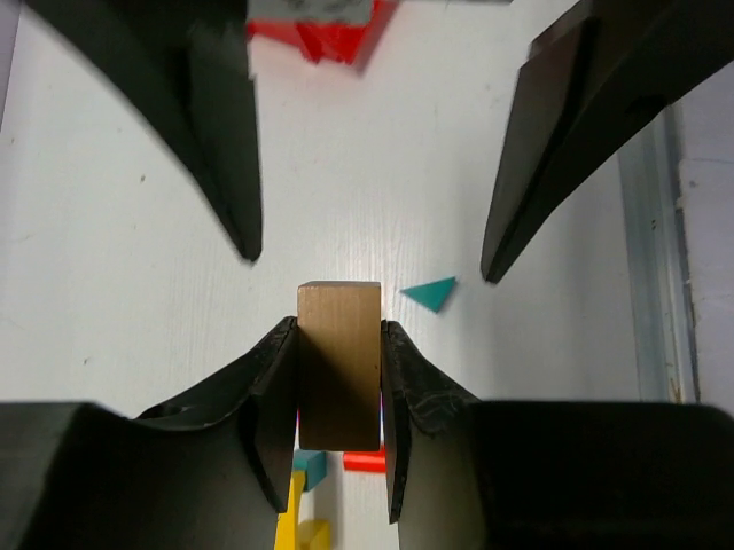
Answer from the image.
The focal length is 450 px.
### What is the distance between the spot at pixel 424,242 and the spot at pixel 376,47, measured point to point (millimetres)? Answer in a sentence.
My estimate is 213 mm.

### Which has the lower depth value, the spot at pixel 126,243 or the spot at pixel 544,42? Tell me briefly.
Should be the spot at pixel 544,42.

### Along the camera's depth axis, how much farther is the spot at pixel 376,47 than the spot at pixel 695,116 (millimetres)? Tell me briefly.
Close to 84 mm.

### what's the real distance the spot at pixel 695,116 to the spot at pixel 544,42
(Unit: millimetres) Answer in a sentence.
I'd say 349 mm.

